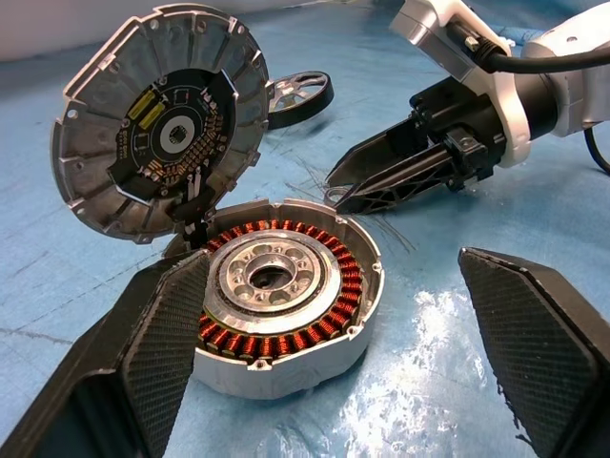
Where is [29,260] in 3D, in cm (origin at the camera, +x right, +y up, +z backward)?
(-15.5, -1.6, -21.2)

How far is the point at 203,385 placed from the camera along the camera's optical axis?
0.15m

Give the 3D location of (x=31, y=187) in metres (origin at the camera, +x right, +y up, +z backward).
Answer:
(-0.198, 0.032, -0.272)

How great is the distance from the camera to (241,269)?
0.17 meters

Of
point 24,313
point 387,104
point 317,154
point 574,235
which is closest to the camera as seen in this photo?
point 24,313

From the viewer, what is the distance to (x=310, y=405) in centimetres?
14.6

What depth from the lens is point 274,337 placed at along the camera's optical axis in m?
0.14

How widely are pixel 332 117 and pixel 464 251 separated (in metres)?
0.29

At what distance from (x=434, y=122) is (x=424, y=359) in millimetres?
124

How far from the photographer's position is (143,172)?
145 millimetres

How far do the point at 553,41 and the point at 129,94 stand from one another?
0.675 feet

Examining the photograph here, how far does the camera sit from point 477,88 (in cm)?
19.8

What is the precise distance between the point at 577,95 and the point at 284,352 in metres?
0.20

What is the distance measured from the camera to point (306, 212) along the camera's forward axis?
0.19 m

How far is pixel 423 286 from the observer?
0.19m

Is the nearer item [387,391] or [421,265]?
[387,391]

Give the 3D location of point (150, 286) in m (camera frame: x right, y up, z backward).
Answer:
(-0.031, -0.011, -0.075)

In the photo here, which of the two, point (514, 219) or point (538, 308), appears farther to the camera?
point (514, 219)

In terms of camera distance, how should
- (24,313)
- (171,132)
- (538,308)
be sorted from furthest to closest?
(24,313)
(171,132)
(538,308)

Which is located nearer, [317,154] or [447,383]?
[447,383]

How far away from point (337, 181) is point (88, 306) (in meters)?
0.16

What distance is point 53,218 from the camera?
0.797 ft

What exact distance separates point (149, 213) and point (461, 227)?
0.17 m
